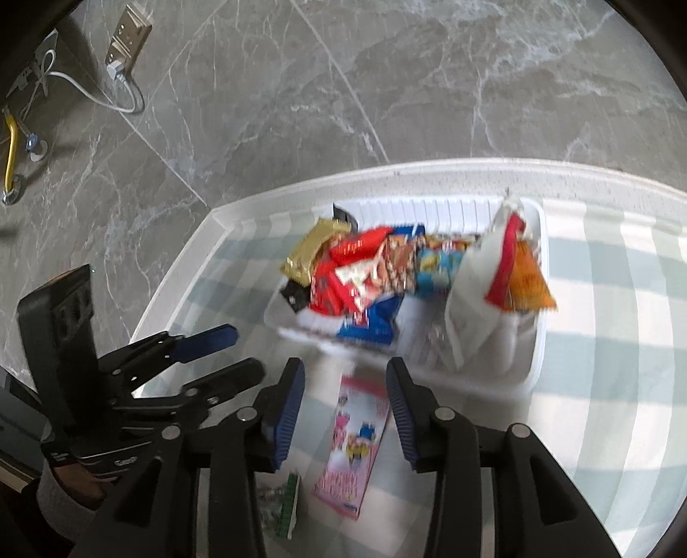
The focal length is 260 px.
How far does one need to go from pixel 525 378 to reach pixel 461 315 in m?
0.07

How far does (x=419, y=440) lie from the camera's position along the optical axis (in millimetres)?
69

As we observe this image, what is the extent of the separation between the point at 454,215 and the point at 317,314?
188 millimetres

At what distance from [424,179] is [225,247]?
0.42 m

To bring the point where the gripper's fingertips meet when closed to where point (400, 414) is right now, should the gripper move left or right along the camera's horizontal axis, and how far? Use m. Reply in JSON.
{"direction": "right", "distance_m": 0.020}

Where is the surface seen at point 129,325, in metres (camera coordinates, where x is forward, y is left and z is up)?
(0.416, 0.458, -0.063)

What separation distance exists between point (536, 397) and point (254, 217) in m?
0.52

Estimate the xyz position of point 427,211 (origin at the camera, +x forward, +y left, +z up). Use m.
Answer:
(0.276, -0.094, 0.095)

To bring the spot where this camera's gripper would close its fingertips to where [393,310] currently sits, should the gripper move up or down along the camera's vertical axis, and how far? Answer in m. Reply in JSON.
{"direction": "up", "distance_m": 0.023}

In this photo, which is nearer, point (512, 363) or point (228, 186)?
point (512, 363)

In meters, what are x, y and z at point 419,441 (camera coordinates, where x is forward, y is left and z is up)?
(0.069, -0.023, -0.044)

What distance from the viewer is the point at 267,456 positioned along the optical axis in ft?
0.21

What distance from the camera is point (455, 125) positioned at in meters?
0.20

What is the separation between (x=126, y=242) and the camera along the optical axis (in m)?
0.39

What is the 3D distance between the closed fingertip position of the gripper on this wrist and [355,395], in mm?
74

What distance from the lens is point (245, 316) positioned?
350 mm

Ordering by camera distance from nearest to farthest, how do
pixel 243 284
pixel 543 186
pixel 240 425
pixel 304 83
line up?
pixel 240 425 → pixel 543 186 → pixel 304 83 → pixel 243 284

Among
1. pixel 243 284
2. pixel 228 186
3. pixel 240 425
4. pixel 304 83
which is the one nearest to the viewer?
pixel 240 425

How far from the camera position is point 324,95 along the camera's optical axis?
22.4cm

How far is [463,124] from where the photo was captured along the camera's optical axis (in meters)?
0.20

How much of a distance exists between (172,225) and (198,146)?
0.667 ft

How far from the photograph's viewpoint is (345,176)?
32.5cm

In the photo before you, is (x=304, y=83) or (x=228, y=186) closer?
(x=304, y=83)

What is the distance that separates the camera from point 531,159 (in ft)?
0.62

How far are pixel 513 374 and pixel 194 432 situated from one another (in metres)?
0.19

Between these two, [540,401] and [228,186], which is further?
[228,186]

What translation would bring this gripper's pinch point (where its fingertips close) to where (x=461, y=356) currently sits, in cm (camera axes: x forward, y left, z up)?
(1.5, -7.0, -0.1)
